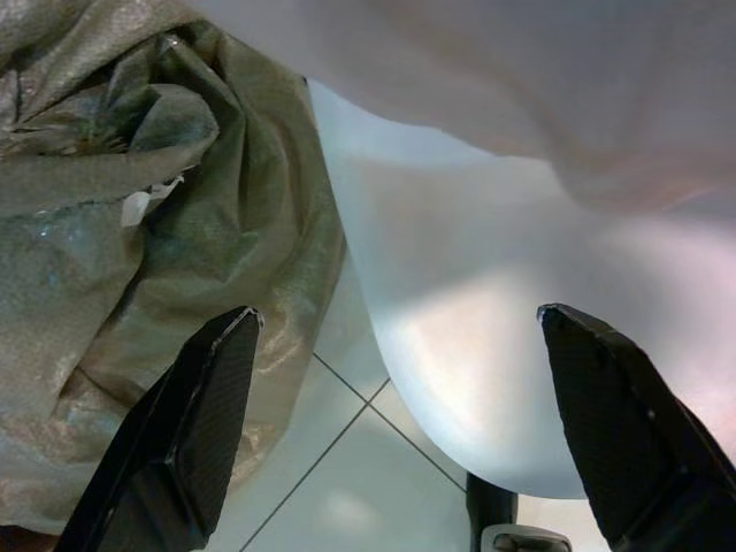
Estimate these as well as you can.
Q: distance between point 115,209 and point 170,409 (centimetres)? Digits only.
20.9
What's the as-the-crow-flies distance from point 194,268 to point 621,527 (centimetres)? Digits only.
32.1
Is the distance from the camera to point 194,268 greater than the distance to point 115,209?
Yep.
Work out how far point 170,409 is from the camera's viewpoint. I need it in centimetres. Digits only.
7.5
How much distance separates the camera from point 33,209 (centimetres)? Digits only.
21.9
If I'm looking through this camera, how far away is point 621,527 (centimetres)? Digits only.
8.0
